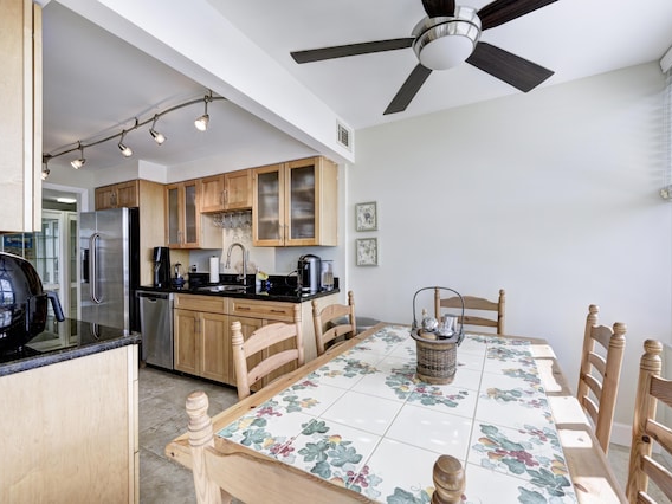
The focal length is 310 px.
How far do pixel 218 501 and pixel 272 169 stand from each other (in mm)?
2904

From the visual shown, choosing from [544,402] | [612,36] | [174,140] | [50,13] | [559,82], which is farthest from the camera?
[174,140]

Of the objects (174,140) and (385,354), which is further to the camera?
(174,140)

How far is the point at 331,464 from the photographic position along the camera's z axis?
0.76 m

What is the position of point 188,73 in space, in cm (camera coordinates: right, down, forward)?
(-76, -91, 154)

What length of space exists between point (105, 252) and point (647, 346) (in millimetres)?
4490

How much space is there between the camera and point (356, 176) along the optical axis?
3.09m

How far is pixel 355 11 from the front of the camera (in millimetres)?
1564

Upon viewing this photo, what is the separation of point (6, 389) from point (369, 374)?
4.13 feet

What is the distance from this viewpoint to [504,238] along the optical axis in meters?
2.50

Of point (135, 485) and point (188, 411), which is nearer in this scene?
point (188, 411)

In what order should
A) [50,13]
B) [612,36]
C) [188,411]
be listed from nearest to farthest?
[188,411]
[50,13]
[612,36]

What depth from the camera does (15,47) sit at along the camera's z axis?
1.04m

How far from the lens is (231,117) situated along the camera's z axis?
2594 millimetres

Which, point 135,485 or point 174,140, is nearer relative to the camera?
point 135,485

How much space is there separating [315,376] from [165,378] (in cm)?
274

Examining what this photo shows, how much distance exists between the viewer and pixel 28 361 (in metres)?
0.98

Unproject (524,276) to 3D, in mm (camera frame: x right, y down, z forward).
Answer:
(1470, 189, 2438)

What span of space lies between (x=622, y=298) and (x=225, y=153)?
3.78 meters

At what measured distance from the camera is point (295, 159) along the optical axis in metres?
3.02

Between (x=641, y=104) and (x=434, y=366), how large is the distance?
2385mm

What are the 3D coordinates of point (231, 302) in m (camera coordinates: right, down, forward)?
(-1.00, 0.48, 2.87)

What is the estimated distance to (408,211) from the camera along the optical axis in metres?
2.85
